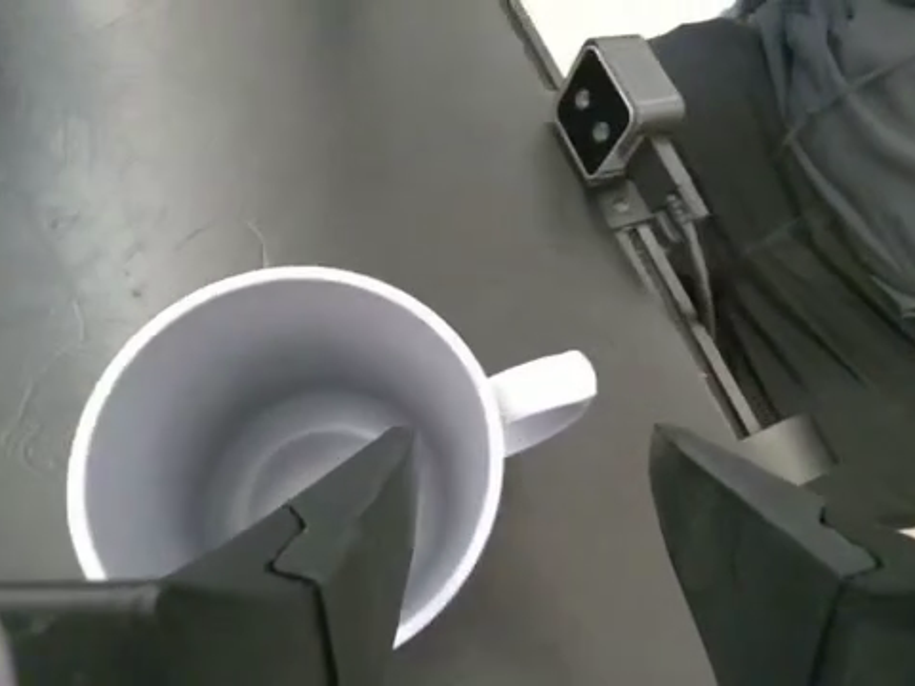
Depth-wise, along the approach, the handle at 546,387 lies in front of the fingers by 1.7 in.
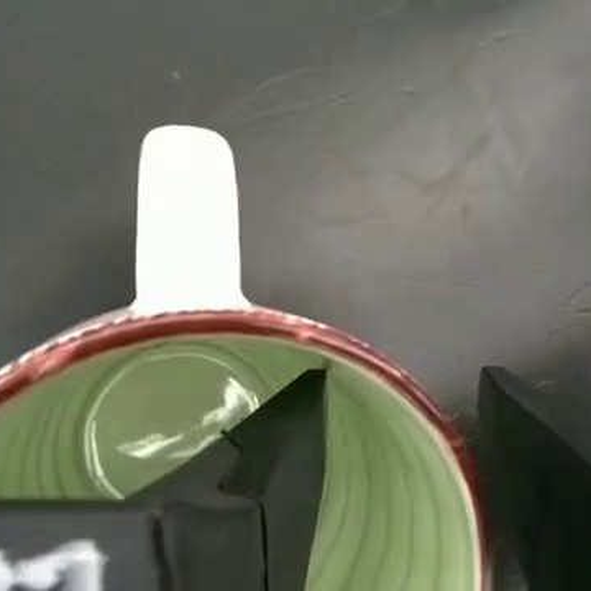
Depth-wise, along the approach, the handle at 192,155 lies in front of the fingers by 3.1 in.
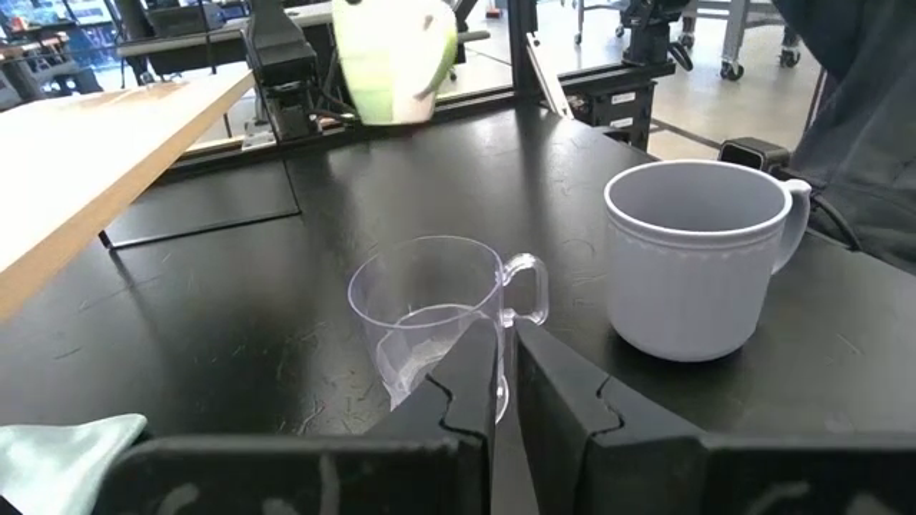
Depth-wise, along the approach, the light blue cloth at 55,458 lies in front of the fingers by 3.2 in.
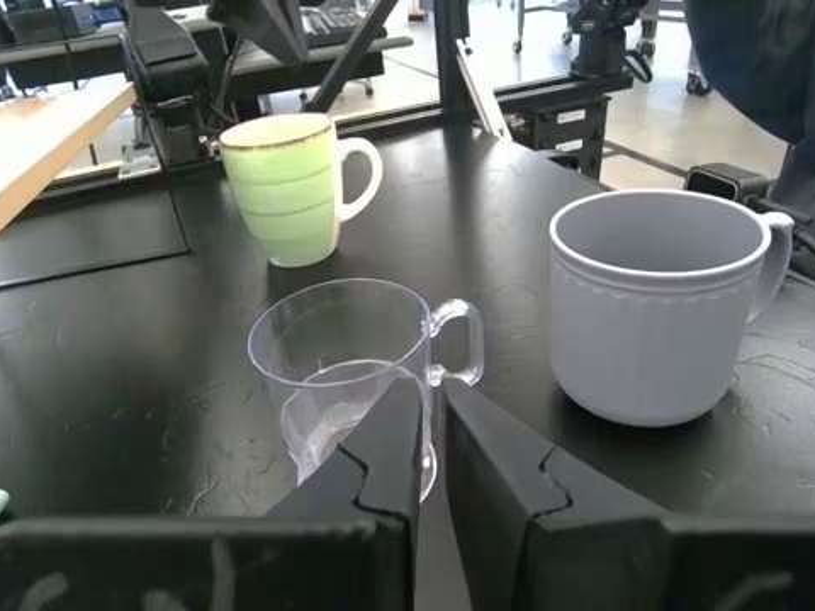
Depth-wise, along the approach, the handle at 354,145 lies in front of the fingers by 14.2 in.
